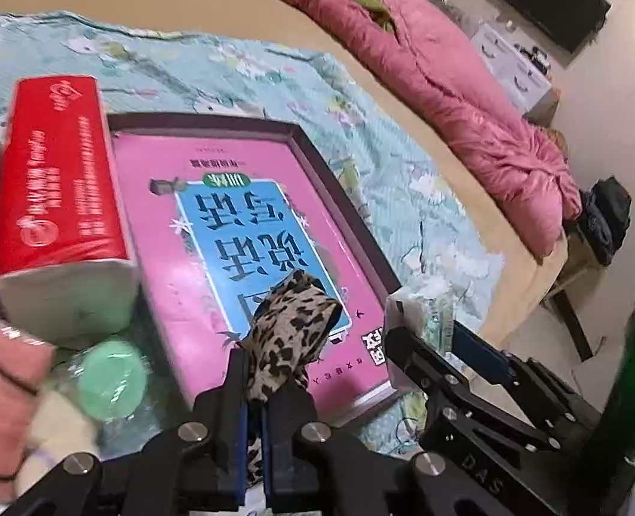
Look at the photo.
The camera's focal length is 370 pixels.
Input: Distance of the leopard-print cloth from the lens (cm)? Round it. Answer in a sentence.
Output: The estimated depth of the leopard-print cloth from the camera is 11 cm.
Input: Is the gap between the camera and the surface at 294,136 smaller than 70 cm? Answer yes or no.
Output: Yes
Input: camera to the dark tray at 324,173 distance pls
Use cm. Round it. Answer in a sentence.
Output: In camera coordinates, the dark tray at 324,173 has a depth of 40 cm.
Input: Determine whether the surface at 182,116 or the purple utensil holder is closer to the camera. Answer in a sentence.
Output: I can't find the purple utensil holder in this picture.
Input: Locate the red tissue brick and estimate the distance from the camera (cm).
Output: 57,194, 15 cm
